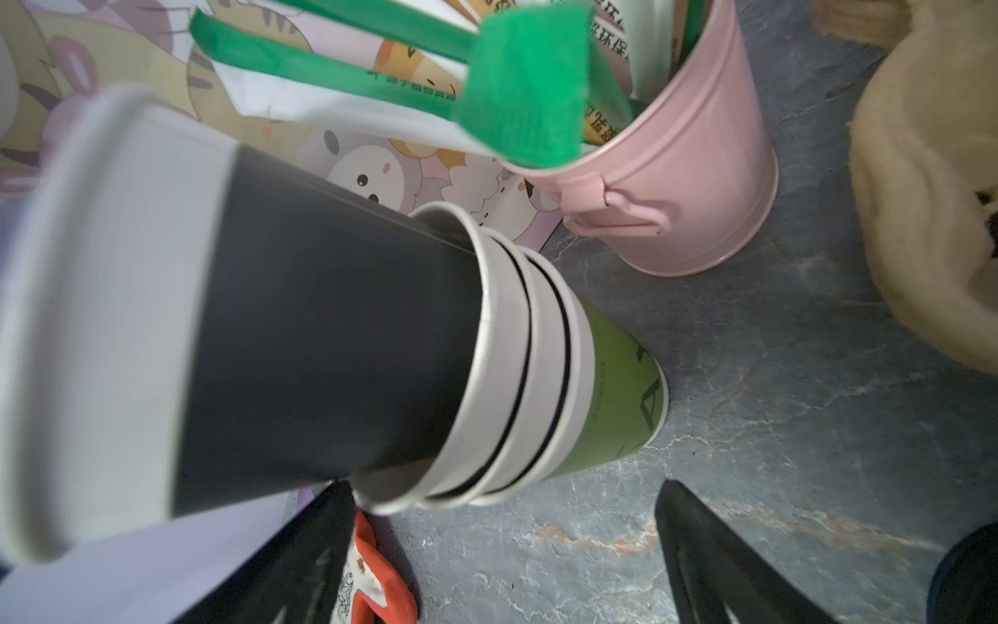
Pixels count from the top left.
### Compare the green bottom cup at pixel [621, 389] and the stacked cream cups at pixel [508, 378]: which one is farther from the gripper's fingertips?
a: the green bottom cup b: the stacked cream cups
a

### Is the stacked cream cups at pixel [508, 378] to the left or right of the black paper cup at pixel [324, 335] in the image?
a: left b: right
b

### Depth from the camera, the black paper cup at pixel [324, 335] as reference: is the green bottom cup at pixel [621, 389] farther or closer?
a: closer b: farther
b

